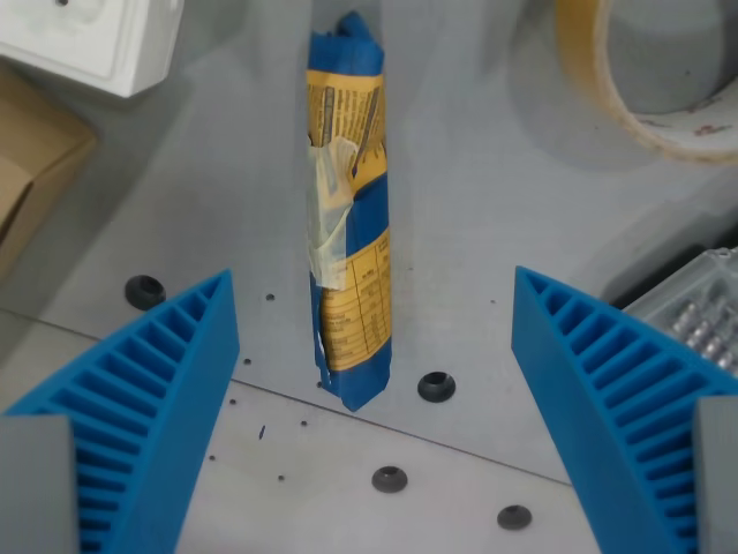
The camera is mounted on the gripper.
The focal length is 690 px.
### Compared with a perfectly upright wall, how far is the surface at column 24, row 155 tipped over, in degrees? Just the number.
10

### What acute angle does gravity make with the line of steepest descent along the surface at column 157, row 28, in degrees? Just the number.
2

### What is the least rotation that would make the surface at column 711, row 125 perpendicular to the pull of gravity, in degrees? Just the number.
90

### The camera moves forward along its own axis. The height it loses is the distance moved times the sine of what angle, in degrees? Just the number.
64

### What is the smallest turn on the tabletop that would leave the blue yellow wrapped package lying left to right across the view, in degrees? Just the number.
89

